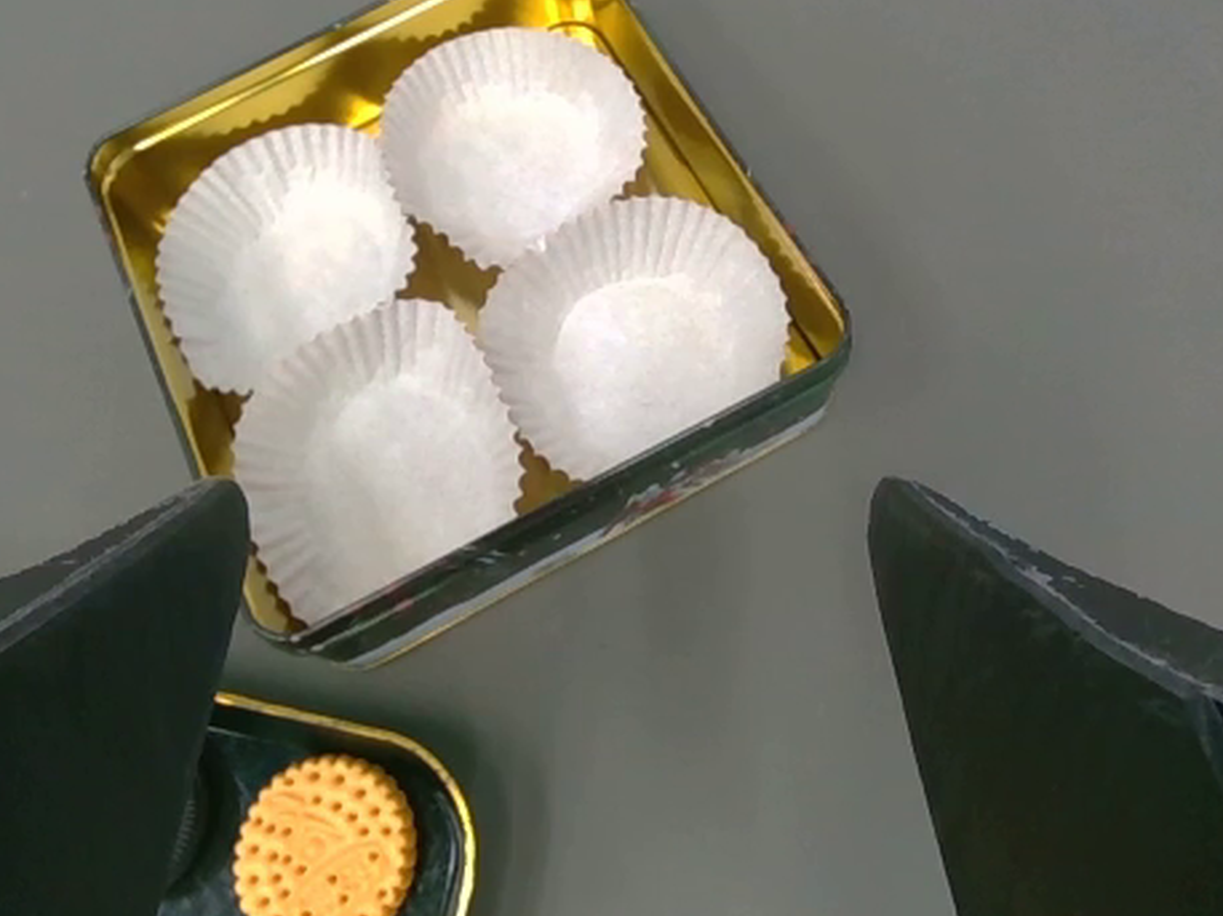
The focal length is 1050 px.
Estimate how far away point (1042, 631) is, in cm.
9.5
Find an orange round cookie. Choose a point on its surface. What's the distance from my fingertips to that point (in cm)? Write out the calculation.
Where the fingertips would meet: at (555, 503), depth ≈ 14.9 cm
Orange round cookie: at (324, 866), depth ≈ 27.0 cm
Ahead = object depth - fingertip depth = 27.0 - 14.9 = 12.1 cm
Right of the fingertips ≈ -6.3 cm
Down from the fingertips ≈ 11.1 cm
Straight-line distance = sqrt(ahead^2 + right^2 + down^2) = sqrt(12.1^2 + (-6.3)^2 + 11.1^2) = 17.6 cm
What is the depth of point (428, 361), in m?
0.308
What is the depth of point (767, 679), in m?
0.287
